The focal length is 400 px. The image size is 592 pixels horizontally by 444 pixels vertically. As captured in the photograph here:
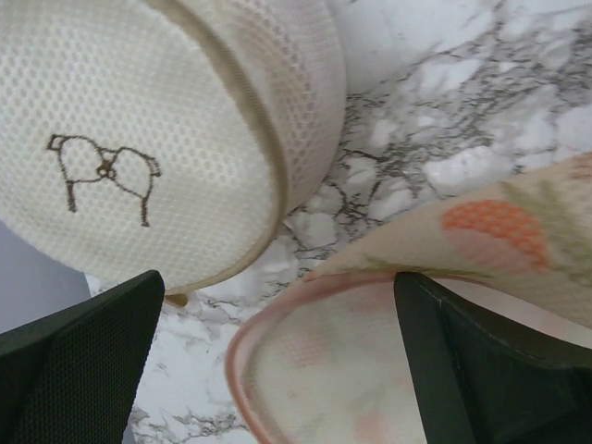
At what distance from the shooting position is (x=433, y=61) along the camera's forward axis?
7.64 inches

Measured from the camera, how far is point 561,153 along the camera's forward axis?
6.73 inches

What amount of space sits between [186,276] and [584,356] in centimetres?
17.7

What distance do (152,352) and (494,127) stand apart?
13.12 inches

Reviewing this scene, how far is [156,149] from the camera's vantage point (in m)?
0.174

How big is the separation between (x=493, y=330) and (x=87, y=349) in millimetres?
92

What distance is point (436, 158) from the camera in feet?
0.658

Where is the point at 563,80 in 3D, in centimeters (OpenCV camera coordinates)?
(11.2, -5.9, 16.6)

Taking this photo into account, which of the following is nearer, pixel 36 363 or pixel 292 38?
pixel 36 363

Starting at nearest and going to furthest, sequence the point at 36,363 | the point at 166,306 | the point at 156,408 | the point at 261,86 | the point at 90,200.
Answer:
1. the point at 36,363
2. the point at 261,86
3. the point at 90,200
4. the point at 166,306
5. the point at 156,408

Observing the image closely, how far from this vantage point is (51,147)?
0.601 ft

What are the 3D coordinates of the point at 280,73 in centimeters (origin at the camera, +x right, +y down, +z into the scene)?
(-0.6, -6.0, 16.3)

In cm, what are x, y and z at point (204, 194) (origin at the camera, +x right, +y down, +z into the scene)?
(-4.0, -1.2, 17.8)

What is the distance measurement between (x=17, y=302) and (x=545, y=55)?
1.555 feet

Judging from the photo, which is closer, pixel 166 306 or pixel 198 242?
pixel 198 242

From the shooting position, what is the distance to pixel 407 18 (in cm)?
19.8

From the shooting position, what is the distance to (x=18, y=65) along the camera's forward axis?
16.6 cm

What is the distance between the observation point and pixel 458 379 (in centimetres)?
9.2

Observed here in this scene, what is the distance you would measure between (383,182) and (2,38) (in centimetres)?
18.3

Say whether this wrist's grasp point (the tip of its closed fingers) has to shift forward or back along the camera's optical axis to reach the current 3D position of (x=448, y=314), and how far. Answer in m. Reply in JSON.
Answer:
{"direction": "back", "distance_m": 0.050}

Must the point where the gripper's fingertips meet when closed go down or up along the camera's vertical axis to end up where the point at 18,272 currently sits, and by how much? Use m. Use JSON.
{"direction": "down", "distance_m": 0.031}

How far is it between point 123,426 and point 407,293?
0.095 m

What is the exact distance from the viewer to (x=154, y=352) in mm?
366

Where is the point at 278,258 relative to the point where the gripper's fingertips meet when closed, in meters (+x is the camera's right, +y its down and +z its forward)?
(-0.005, 0.004, 0.118)

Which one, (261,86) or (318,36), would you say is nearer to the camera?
(261,86)

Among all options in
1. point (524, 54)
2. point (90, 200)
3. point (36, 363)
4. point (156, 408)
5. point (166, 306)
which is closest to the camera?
point (36, 363)

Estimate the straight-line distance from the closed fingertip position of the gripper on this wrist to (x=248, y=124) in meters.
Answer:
0.058
